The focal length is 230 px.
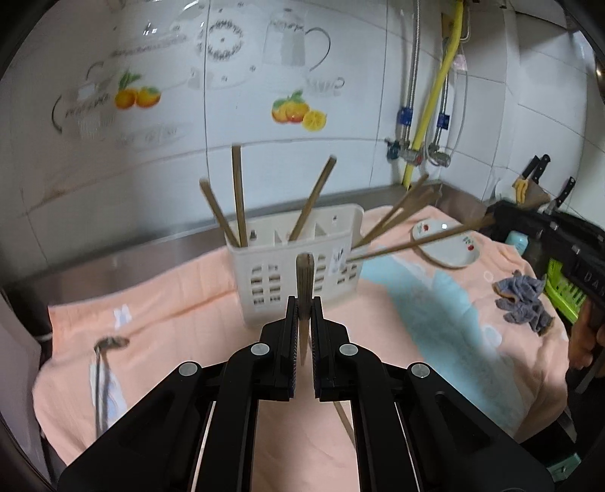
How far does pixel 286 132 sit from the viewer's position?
1.094ft

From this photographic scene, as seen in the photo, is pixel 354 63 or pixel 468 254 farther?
pixel 468 254

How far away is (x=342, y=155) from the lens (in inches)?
16.14

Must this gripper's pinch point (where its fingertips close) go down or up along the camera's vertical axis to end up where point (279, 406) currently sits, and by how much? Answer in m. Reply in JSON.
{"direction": "down", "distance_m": 0.155}

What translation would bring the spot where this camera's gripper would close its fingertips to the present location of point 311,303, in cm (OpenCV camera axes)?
(0.4, -0.4, -1.3)

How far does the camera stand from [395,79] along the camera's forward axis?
0.365m

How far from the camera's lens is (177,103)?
22.9 centimetres

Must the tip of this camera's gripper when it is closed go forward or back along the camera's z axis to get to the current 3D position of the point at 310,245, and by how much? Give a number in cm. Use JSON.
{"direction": "forward", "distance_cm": 13.6}

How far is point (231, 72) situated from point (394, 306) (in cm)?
43.9

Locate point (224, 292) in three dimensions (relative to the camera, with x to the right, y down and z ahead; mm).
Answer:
(-130, 78, 357)

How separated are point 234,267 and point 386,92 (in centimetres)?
42.6

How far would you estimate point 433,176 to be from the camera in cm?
60.3

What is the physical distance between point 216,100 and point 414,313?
44.5cm

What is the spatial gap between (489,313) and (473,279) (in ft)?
0.320

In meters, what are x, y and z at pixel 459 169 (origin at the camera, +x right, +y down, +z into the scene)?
(0.461, -0.223, 0.553)

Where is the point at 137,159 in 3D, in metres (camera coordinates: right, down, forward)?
(-0.224, -0.114, 0.237)

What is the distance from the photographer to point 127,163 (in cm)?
23.2

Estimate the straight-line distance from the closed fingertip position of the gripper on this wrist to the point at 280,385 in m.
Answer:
0.066

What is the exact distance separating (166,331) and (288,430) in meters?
0.219

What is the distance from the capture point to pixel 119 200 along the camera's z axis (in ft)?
0.816

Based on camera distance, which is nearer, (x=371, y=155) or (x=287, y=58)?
(x=287, y=58)

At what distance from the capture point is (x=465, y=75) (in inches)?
15.25

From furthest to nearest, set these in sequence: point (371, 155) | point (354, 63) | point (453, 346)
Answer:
point (371, 155)
point (354, 63)
point (453, 346)

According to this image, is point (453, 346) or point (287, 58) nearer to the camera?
point (287, 58)

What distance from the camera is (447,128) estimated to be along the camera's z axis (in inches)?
17.08

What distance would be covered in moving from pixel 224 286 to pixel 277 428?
0.226 meters

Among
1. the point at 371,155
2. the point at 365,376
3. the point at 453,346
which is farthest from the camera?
the point at 371,155
